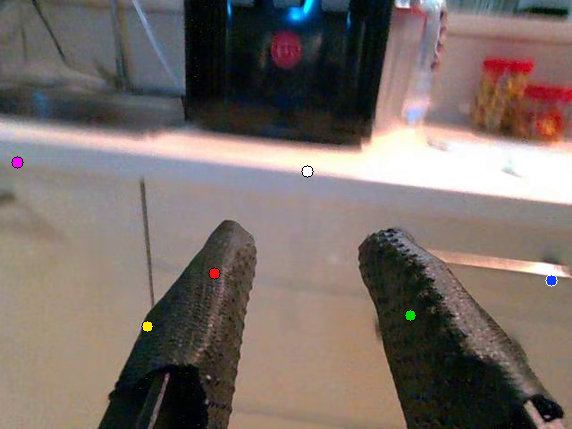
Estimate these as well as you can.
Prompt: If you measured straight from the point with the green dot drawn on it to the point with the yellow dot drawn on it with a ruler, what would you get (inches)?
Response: 2.1 inches.

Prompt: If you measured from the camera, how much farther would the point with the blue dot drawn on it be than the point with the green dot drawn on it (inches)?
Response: 13.1 inches.

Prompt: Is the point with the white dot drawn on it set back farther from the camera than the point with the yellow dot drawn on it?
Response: Yes.

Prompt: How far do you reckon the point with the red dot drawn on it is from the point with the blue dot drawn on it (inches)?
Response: 18.5 inches.

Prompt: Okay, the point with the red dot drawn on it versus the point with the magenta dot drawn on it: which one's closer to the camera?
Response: The point with the red dot drawn on it.

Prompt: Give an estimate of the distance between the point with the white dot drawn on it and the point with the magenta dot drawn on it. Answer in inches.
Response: 14.7 inches.

